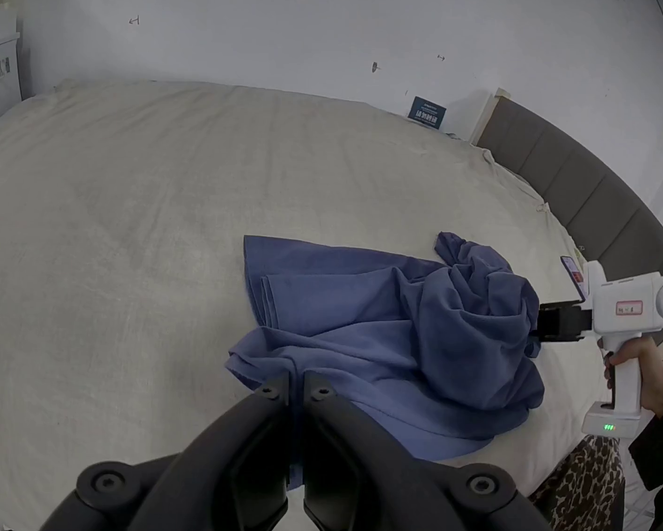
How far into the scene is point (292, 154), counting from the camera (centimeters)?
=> 43.3 centimeters
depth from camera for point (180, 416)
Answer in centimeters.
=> 14.7 centimeters
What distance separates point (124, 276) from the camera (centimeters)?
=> 19.5 centimeters
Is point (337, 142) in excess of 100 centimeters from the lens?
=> No
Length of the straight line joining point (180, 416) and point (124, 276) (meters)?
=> 0.140 meters
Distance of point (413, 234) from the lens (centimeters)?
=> 38.2 centimeters
